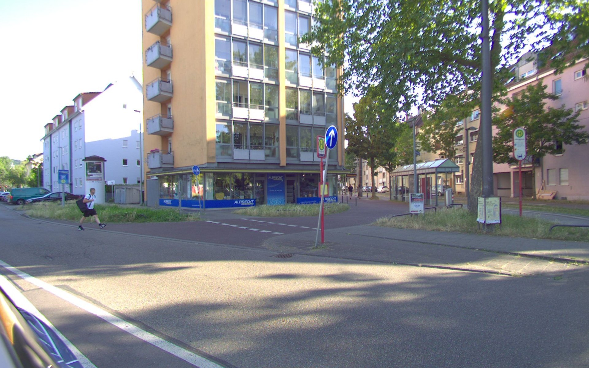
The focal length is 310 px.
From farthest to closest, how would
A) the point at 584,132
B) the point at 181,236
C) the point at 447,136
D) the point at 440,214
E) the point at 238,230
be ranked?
the point at 447,136 > the point at 584,132 > the point at 440,214 > the point at 238,230 > the point at 181,236

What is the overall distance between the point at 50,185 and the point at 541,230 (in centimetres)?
7650

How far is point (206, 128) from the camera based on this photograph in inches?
775

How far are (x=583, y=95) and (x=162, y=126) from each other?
116ft

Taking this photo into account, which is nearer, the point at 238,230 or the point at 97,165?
the point at 238,230

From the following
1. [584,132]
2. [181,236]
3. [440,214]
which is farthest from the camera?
[584,132]

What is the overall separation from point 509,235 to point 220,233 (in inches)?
382

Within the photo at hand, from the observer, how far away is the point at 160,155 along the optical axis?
2356 cm

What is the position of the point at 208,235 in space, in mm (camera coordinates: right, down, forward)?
(-2888, 1820, 10890)

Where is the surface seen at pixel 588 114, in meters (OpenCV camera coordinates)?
(25.27, -5.62, 25.89)

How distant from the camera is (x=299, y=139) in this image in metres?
22.7

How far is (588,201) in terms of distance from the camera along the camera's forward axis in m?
25.9

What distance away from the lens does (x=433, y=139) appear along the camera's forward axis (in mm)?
44262

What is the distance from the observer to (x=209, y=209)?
2073 cm

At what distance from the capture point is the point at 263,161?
21.4 metres

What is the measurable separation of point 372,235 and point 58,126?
65541 millimetres

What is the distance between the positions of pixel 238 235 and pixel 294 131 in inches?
573

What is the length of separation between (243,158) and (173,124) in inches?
297

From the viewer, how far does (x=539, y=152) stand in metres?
26.2

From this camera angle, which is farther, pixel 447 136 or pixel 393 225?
pixel 447 136

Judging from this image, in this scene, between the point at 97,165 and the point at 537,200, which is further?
the point at 537,200

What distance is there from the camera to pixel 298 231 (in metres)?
11.7

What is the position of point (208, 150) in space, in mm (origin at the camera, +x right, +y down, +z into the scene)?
(-5270, -2047, 19714)
